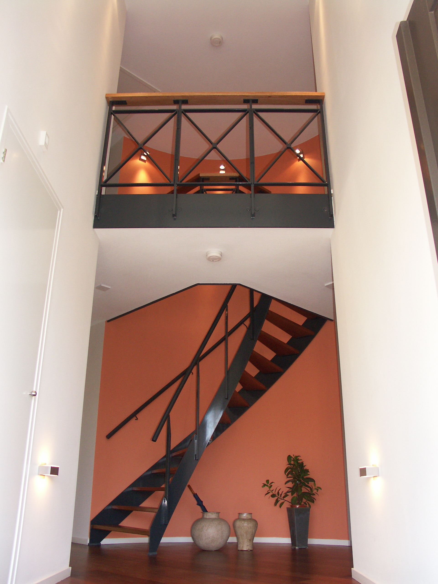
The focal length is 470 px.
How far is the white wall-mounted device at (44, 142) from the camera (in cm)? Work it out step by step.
Endpoints: (45, 131), (43, 150)
True span ≈ 11.6 cm
Span in the image = √((45 - 43)² + (150 - 131)²) = 19 px
Distance from the camera = focal length · true span / span in the image = 470 · 11.6 / 19 = 286.9 cm
